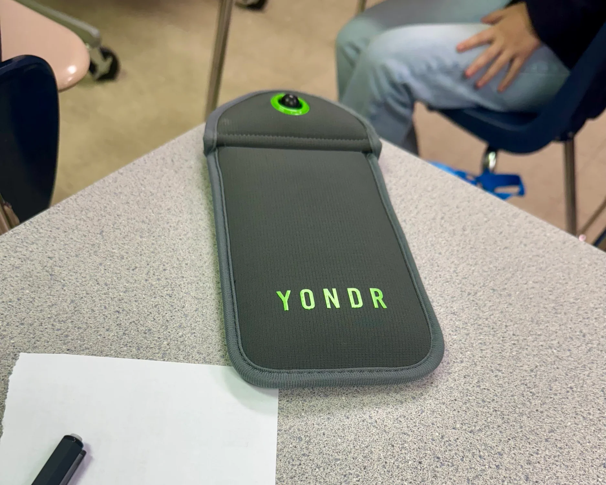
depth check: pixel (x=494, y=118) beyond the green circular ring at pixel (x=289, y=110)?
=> Yes.
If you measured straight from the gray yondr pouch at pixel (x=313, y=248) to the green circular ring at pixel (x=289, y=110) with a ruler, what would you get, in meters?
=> 0.113m.
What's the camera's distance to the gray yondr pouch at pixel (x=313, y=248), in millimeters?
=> 366mm.
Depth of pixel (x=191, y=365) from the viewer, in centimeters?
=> 34.0cm.
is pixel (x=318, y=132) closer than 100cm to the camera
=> Yes.
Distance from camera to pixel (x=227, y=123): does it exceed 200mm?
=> Yes.
